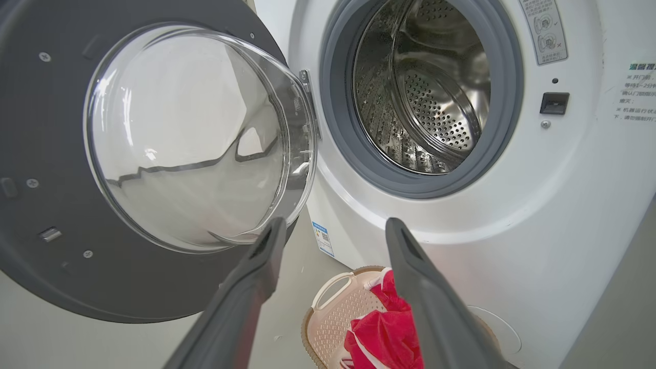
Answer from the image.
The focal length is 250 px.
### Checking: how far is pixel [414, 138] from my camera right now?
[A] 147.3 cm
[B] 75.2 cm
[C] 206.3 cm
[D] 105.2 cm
B

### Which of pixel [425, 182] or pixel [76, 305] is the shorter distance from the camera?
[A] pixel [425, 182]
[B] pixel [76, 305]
B

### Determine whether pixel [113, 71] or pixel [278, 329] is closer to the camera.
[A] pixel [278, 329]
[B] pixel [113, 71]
B

